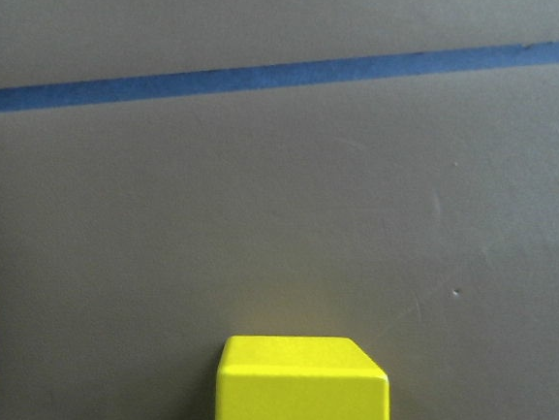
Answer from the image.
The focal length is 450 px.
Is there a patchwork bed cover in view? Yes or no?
No
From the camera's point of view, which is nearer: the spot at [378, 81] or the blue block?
Not in frame
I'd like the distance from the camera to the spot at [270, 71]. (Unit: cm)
18.9
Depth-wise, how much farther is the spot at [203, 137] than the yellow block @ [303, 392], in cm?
5.6
